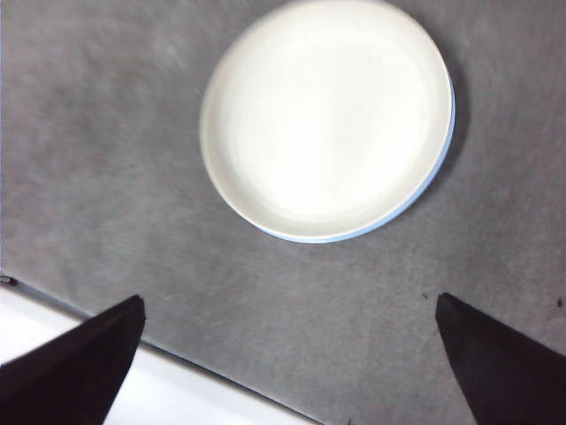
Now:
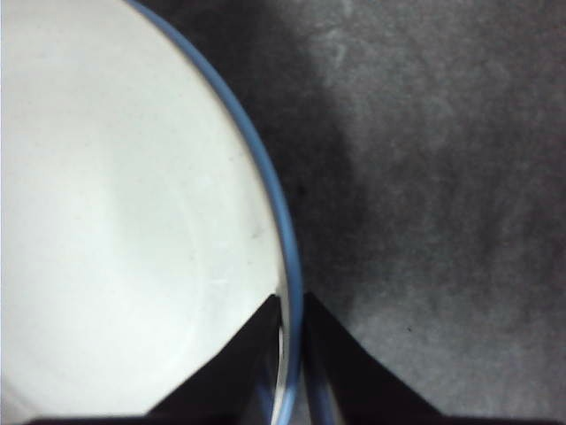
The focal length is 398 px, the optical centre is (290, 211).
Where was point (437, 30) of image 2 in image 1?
[501, 49]
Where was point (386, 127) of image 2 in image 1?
[476, 79]
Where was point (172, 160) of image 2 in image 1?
[374, 85]
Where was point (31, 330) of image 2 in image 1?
[262, 161]
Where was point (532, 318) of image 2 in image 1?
[528, 152]
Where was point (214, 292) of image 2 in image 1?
[378, 144]
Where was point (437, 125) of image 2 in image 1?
[497, 80]
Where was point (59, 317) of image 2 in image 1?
[283, 155]
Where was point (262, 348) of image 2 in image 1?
on the gripper
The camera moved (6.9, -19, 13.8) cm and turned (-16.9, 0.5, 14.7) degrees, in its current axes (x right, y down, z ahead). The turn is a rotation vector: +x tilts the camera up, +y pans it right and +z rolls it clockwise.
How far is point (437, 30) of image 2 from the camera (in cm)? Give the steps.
In image 1: (501, 49)
Lens distortion: small
Corrected for the turn = (501, 49) rotated by (16.9, -0.5, -14.7) degrees = (467, -173)
Disparity in y = -173 - 30 = -203 px
Pixels from centre = -173 - 211 = -384 px
Depth = (focal length × move down - pixels from centre × move ahead) / disparity = (398 × (-19) - (-384) × 13.8) / (-203) = (-7562 - (-5299.2)) / (-203) = -2262.8 / (-203) = 11.1 cm
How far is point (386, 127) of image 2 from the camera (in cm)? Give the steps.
In image 1: (476, 79)
Lens distortion: small
Corrected for the turn = (476, 79) rotated by (16.9, -0.5, -14.7) degrees = (442, -123)
Disparity in y = -123 - 127 = -250 px
Pixels from centre = -123 - 211 = -334 px
Depth = (focal length × move down - pixels from centre × move ahead) / disparity = (398 × (-19) - (-334) × 13.8) / (-250) = (-7562 - (-4609.2)) / (-250) = -2952.8 / (-250) = 11.8 cm
